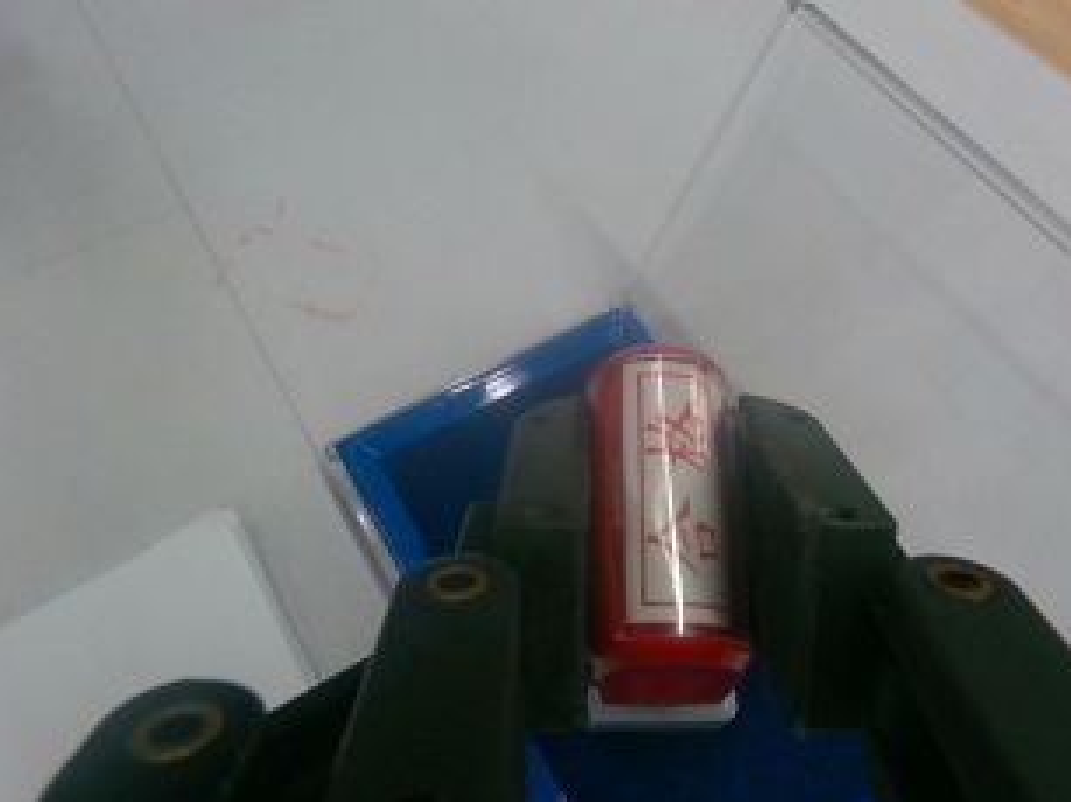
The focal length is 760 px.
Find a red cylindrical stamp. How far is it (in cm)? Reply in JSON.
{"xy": [670, 649], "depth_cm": 8.3}
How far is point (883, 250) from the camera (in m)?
0.238
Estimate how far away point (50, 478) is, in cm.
18.9
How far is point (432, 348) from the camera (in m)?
0.213
